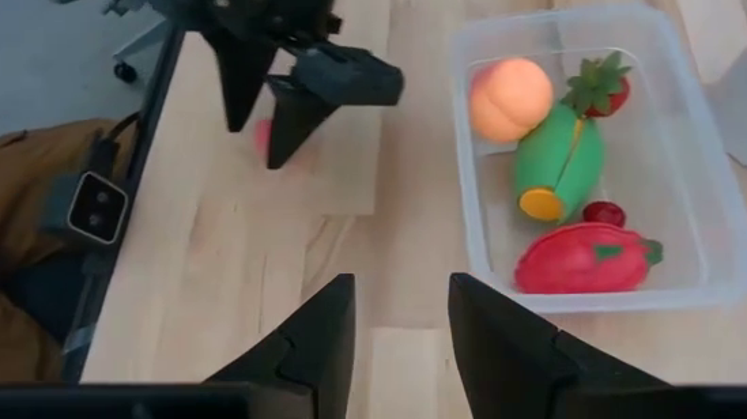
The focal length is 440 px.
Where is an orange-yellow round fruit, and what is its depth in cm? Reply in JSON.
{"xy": [512, 98], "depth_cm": 25.2}
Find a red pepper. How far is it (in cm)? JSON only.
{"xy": [585, 259], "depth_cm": 23.2}
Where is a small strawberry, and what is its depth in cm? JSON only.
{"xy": [602, 87], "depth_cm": 26.3}
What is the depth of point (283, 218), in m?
0.32
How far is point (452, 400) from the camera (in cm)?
25.9
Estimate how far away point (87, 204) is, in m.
0.30
